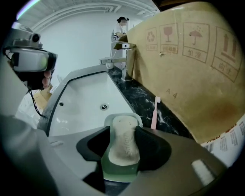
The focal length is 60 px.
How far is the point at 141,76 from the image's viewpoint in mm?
256

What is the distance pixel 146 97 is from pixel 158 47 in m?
0.16

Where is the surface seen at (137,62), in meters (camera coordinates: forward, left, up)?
(0.240, -0.063, 0.162)

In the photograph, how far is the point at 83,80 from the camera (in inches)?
15.00

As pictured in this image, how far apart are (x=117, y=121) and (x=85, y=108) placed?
0.29 m

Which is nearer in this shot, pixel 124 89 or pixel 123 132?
pixel 123 132

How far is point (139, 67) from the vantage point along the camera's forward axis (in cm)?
23.9

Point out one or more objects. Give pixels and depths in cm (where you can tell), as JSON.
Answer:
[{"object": "pink toothbrush", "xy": [155, 112], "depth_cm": 15.0}, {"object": "green dish", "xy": [116, 174]}]

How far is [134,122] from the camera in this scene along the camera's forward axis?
0.10 meters

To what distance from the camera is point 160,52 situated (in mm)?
114

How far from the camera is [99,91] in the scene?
41.3 centimetres

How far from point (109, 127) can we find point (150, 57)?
225mm

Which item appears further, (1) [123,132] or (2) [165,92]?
(2) [165,92]

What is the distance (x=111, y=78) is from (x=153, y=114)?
28.9 centimetres

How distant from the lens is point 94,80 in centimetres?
41.8

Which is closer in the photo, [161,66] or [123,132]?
[123,132]

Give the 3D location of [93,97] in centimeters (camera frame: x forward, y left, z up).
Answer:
(37.4, 20.2, 0.5)

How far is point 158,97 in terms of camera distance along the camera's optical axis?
199 millimetres
